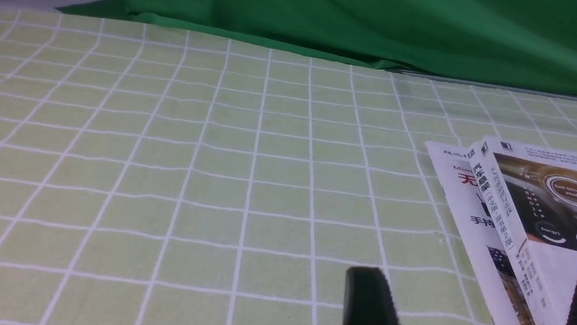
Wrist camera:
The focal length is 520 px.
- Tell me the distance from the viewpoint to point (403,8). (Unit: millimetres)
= 601
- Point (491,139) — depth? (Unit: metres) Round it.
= 0.43
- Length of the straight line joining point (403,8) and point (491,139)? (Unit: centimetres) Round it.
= 24
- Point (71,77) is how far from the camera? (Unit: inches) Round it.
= 20
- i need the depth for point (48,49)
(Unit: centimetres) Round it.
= 55
